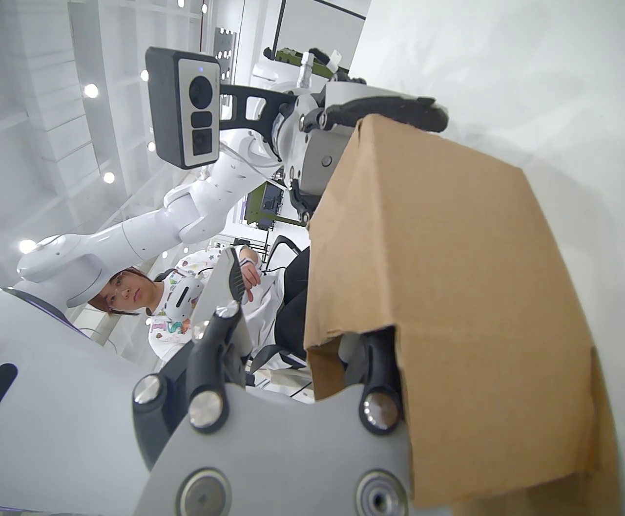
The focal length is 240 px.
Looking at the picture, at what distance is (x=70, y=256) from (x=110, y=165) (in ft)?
19.020

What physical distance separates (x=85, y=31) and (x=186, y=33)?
7.873 feet

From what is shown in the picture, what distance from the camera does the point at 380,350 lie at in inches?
2.71

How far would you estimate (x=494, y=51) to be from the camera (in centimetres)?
12.2

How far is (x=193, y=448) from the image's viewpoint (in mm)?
50

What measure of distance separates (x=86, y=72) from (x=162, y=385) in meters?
6.099

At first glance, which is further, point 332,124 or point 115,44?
point 115,44

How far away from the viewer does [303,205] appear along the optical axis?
177 millimetres

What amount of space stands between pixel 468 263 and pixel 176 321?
90.1 centimetres

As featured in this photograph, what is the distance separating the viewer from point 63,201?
3955mm

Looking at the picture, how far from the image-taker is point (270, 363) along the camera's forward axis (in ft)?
2.664

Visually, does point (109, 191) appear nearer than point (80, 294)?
No

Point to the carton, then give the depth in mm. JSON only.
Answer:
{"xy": [440, 274], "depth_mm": 69}

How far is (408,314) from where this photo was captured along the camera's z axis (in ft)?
0.200

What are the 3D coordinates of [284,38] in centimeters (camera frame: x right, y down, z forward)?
(-12.9, -113.0, 122.7)

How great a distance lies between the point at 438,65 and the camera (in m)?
0.173

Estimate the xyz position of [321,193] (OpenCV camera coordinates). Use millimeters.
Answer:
(10, -40, 180)
